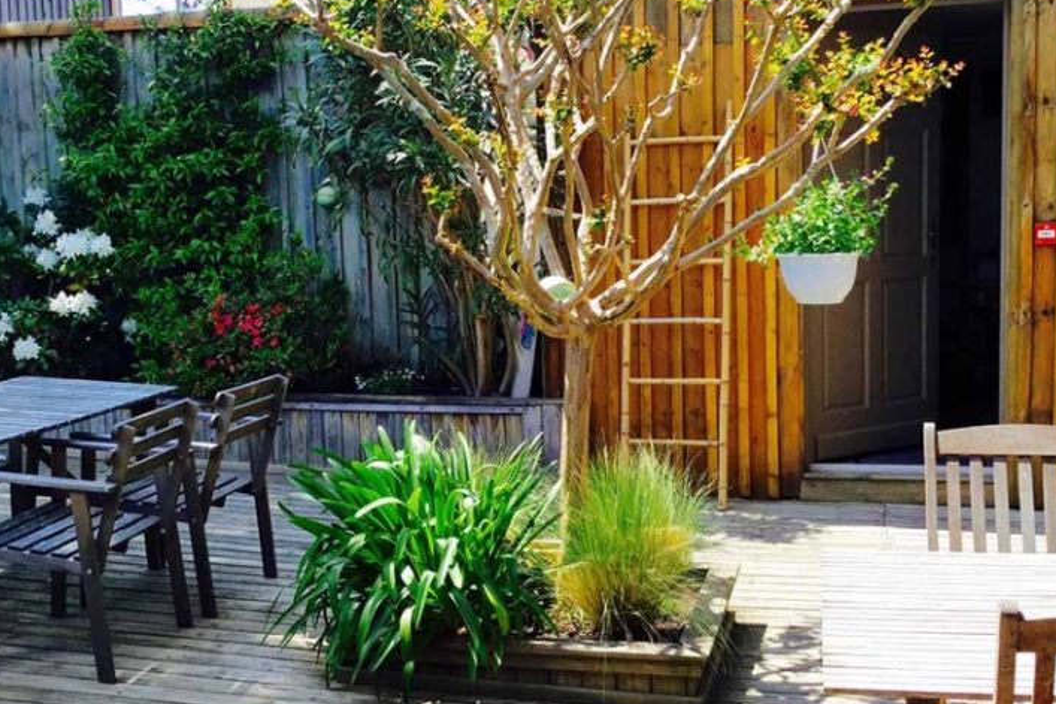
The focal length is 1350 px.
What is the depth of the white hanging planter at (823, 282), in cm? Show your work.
Endpoints: (779, 271), (858, 271)
Real span ≈ 31.5 cm
Span in pixels = 858 − 779 = 79 px
Depth = focal length × real span / span in pixels = 1350 × 31.5 / 79 = 538.3 cm
